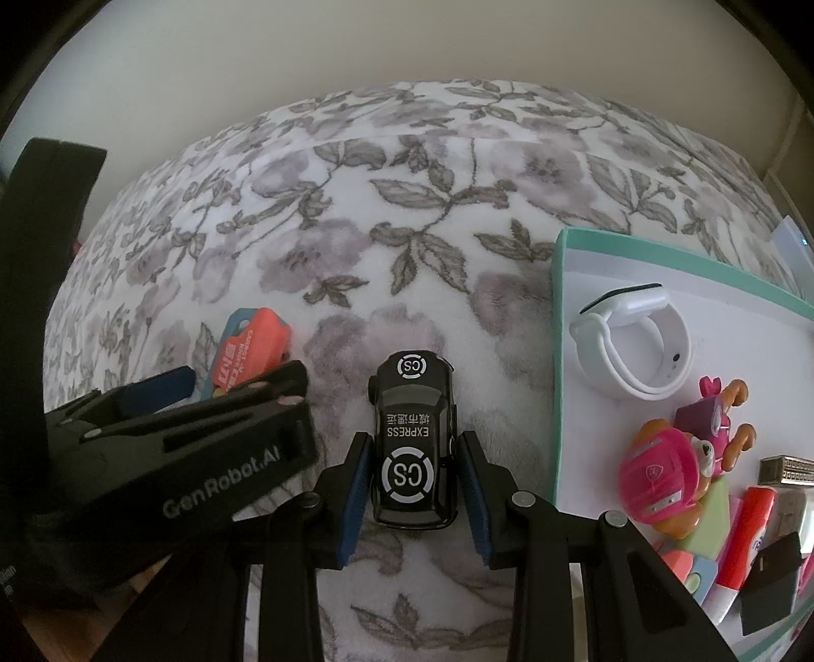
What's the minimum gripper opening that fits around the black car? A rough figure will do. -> approx. 28 mm
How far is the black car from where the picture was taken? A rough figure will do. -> approx. 114 mm
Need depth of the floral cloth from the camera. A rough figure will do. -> approx. 174 mm
